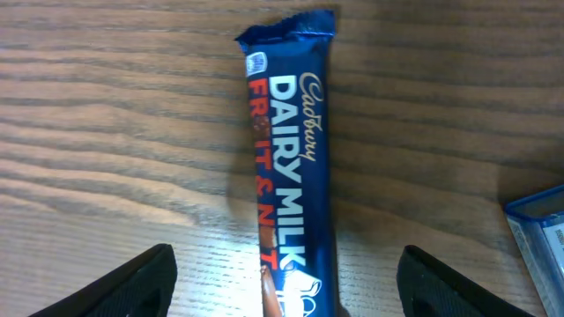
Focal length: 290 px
Q1. Distance of the surface at 236,156 from the lens? A rough figure will do.
A1. 130 mm

Q2. Distance of the surface at 77,126 from the lens? A rough figure will do.
A2. 140 mm

Q3. Distance of the surface at 260,91 from the lens? A rough figure will do.
A3. 107 mm

Q4. Distance of the surface at 73,193 from the lens? A rough figure will do.
A4. 143 mm

Q5. Distance of the surface at 234,114 from the lens? A rough figure will do.
A5. 129 mm

